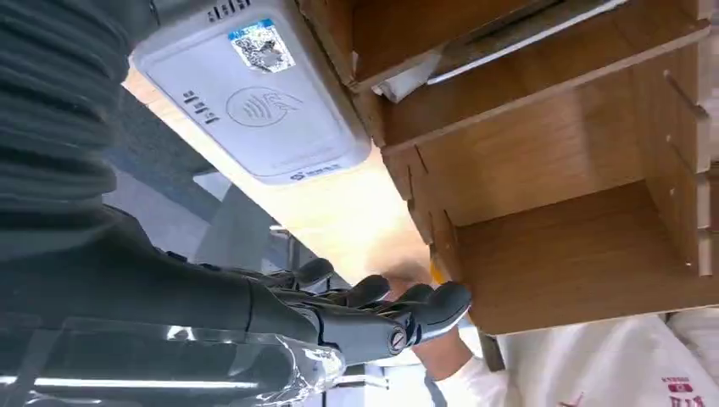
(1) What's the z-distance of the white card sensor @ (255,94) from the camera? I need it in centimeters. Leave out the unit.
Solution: 19
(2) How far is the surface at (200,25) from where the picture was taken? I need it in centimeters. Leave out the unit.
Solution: 15
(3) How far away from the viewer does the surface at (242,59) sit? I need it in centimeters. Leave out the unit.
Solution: 17
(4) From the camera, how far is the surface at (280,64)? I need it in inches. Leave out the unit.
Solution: 7
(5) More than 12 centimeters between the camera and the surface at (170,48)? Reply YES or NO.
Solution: YES
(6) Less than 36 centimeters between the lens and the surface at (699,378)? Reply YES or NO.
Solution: NO
